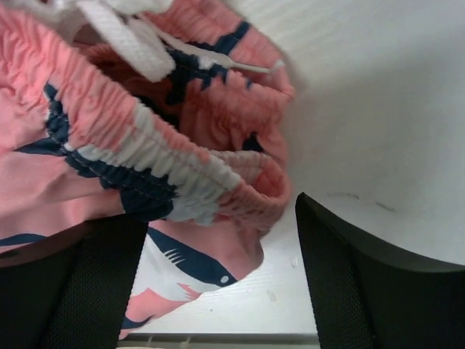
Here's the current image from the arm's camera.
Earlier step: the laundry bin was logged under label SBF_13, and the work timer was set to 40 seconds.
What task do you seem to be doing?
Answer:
Handling a garment, perhaps to fold it
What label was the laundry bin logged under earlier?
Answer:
SBF_13
From the tips of the fingers, how far is it to the white drawstring at (118, 12)? Roughly is fine. Tell me briefly.
Answer:
0.09 m from the fingertips.
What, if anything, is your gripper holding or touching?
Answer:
It seems to be touching pink patterned fabric
How far do the arm's fingertips sit from the elastic waistband at (141, 148)? Roughly is fine. Tell me briefly.
Answer:
Something like 0.07 m.
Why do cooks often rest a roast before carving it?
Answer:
So it keeps more of its juices
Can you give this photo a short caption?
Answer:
Pink patterned garment near gripper fingers
